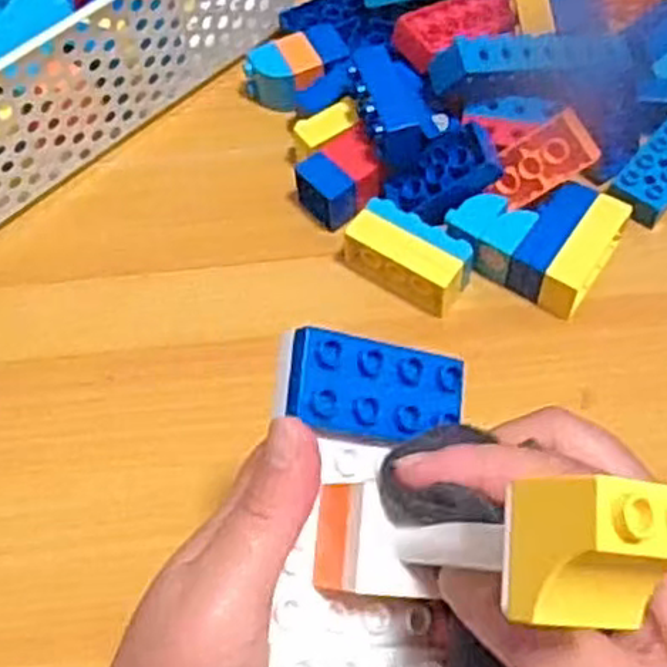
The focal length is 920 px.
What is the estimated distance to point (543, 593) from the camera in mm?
200

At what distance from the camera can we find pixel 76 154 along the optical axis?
0.539 metres

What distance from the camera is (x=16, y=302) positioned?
0.522m

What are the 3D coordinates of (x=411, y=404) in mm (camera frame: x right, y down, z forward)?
(26, 24, 306)

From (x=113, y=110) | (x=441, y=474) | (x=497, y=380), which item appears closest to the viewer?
(x=441, y=474)

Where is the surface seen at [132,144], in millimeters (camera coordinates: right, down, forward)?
(-124, -117, 564)

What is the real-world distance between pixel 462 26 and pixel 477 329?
19.5cm

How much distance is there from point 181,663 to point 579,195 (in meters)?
0.339

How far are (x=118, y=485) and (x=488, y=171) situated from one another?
257 millimetres

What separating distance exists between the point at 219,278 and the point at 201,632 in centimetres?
29.3

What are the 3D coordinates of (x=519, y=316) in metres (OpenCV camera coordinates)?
(0.101, -0.009, 0.493)

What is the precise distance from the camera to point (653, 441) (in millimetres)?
462

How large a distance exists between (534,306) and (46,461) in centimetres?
27.1

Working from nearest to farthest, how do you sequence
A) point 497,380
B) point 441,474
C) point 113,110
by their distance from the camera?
point 441,474
point 497,380
point 113,110

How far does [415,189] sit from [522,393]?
0.429ft

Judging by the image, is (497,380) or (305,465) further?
(497,380)

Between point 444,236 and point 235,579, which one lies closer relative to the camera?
point 235,579

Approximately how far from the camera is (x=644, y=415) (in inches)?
18.35

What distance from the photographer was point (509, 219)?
0.495 metres

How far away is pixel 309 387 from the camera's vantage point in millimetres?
293

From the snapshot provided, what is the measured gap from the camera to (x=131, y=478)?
48.2cm

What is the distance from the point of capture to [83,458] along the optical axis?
488mm

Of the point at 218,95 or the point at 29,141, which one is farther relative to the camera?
the point at 218,95
